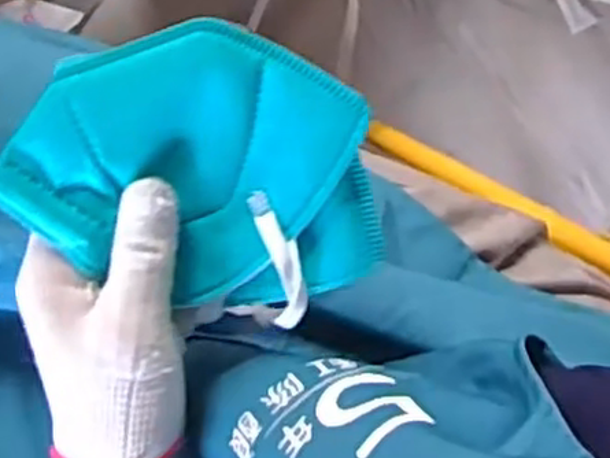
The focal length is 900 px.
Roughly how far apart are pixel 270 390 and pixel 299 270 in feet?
0.154

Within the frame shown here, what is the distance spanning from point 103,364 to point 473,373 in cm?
13.8

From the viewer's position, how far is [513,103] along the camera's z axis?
1.066m

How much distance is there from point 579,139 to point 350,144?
0.804 metres

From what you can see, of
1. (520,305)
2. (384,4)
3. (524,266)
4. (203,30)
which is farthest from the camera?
(384,4)

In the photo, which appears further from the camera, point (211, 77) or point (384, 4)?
point (384, 4)

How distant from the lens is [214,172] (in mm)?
342

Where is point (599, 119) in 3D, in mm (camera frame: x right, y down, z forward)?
(332, -126, 1075)

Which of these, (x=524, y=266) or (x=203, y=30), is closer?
(x=203, y=30)

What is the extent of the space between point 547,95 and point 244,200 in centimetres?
79.1

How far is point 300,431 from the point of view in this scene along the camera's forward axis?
0.321 m

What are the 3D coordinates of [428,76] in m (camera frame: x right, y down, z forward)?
(0.137, -0.174, 1.041)

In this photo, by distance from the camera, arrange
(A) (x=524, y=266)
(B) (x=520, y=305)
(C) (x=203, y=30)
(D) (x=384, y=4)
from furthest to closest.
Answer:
(D) (x=384, y=4) → (A) (x=524, y=266) → (B) (x=520, y=305) → (C) (x=203, y=30)

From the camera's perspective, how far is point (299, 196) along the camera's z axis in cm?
34.5

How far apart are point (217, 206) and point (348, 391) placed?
0.084 metres

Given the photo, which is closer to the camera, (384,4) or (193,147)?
(193,147)

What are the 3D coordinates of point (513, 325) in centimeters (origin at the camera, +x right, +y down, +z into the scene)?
(9.7, 4.5, 44.5)

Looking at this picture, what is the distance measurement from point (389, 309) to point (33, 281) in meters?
0.170

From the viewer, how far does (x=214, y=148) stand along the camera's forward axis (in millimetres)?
339

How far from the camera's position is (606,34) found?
1040 mm

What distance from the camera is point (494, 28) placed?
103.7 centimetres

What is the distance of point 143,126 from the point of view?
0.331m

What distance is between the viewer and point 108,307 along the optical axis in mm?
333
